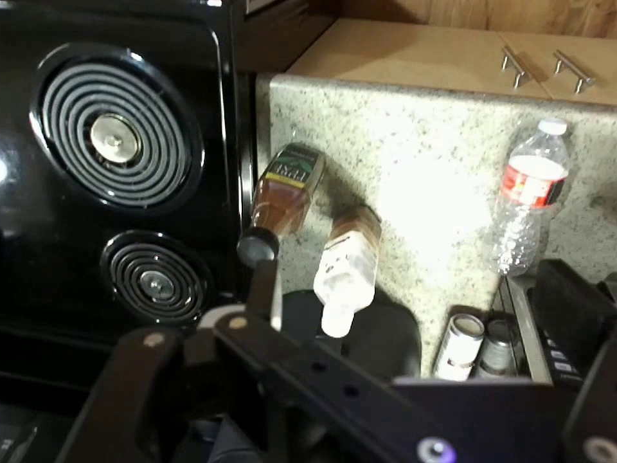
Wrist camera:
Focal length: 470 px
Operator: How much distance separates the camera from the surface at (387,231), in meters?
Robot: About 0.680 meters
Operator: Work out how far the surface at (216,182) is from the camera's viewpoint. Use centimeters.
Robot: About 60.8 centimeters
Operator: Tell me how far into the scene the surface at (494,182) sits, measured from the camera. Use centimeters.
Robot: About 60.6 centimeters
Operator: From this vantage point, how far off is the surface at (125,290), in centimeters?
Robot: About 74.3 centimeters
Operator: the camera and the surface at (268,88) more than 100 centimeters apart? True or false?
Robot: False
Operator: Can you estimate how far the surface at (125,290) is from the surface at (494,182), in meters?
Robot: About 0.566 meters
